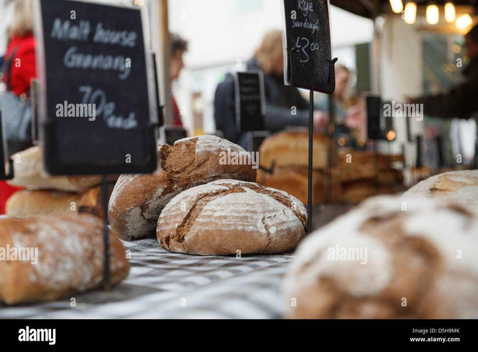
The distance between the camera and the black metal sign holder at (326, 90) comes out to forty inches.
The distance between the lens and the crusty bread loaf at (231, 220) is thirty-seven inches.
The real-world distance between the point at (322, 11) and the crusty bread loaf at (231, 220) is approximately fourteen inches.
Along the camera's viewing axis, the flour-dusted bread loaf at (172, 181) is forty-two inches out.
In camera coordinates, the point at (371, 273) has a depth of twenty-six inches.
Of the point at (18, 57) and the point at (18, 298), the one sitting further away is the point at (18, 57).
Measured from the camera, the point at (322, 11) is forty inches away.
